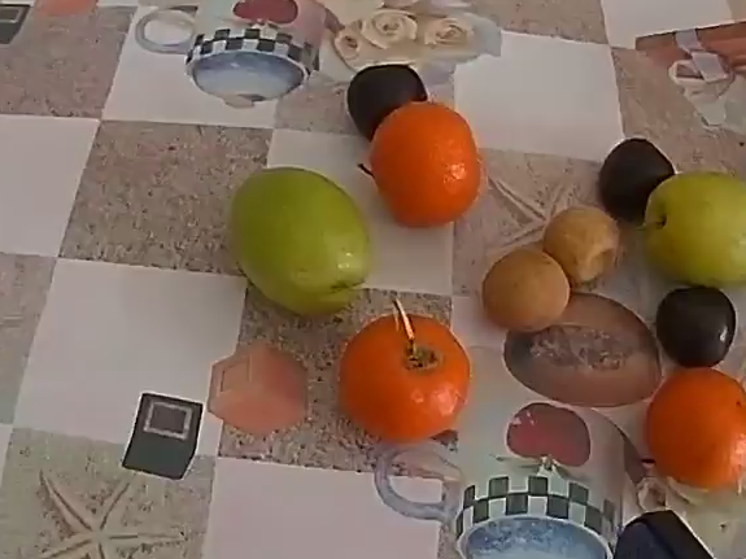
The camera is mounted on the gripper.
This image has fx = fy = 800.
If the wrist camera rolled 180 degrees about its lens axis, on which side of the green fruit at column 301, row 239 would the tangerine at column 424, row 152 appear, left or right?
Left

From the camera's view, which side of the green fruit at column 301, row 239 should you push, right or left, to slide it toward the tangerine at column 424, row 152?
Left

